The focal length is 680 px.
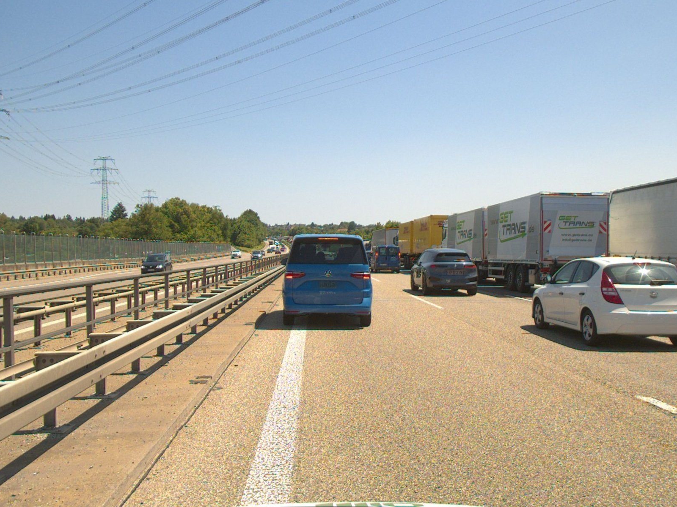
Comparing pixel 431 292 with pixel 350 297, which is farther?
pixel 431 292

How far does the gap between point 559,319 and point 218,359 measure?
23.7ft

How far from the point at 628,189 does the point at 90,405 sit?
24627 millimetres

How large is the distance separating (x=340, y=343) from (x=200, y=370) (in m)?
3.77

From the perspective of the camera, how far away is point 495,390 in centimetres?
768

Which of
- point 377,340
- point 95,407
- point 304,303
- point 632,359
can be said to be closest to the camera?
point 95,407

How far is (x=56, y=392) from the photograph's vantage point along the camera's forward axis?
4.58 m

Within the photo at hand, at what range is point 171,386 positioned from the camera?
7.40 metres

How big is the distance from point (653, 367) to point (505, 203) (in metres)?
20.4

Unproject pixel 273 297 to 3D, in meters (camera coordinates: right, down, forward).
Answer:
(-2.15, 1.36, 22.38)

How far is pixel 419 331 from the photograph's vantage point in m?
13.5

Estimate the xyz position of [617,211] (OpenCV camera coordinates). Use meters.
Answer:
(11.25, -1.63, 27.67)

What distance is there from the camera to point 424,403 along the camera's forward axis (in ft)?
22.8

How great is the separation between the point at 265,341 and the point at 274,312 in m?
5.79

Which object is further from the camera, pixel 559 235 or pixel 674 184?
pixel 559 235

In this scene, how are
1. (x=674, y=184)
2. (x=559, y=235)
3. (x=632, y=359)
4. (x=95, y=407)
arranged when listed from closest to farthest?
(x=95, y=407)
(x=632, y=359)
(x=674, y=184)
(x=559, y=235)

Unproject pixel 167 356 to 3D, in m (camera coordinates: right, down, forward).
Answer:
(-2.36, 1.35, 9.42)

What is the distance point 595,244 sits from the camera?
25104 mm

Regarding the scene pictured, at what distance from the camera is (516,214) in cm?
2796

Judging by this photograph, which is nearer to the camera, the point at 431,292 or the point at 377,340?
the point at 377,340

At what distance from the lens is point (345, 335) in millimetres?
12928

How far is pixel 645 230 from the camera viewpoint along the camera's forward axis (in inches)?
998

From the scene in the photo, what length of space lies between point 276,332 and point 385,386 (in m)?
5.67
